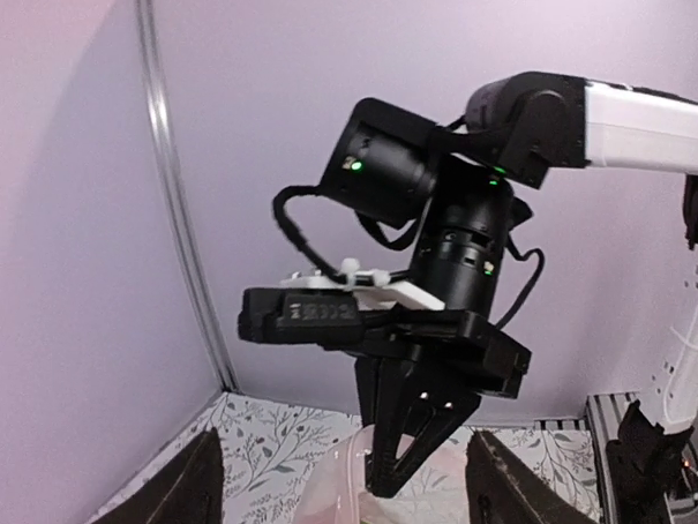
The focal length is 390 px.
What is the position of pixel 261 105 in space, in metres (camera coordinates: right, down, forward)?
(-0.143, -0.255, 0.598)

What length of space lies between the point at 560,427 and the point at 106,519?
2.206ft

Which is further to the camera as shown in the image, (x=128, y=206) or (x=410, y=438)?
(x=128, y=206)

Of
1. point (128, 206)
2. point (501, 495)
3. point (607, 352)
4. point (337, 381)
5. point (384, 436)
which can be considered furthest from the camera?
point (337, 381)

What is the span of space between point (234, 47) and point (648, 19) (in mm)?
642

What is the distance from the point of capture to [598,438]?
47.9cm

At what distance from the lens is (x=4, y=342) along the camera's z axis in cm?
38.8

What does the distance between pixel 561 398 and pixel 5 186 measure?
3.058 ft

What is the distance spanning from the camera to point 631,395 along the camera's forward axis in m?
0.538

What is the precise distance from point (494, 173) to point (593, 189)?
356mm

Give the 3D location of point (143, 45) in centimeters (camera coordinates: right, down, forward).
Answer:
(-39.6, -41.6, 60.8)

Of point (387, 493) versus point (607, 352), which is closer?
point (387, 493)

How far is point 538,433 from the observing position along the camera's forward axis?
0.530 metres

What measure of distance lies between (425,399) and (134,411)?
2.004 ft

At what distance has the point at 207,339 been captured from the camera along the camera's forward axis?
78.6cm

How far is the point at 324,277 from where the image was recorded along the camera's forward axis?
0.551ft

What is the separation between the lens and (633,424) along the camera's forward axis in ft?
1.108

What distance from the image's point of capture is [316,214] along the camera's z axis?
0.629 meters

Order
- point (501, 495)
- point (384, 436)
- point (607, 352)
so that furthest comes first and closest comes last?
point (607, 352) → point (384, 436) → point (501, 495)

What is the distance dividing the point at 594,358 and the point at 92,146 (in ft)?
2.951

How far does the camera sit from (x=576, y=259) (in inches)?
20.17

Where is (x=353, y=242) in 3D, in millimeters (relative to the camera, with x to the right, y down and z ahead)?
(7, -30, 625)
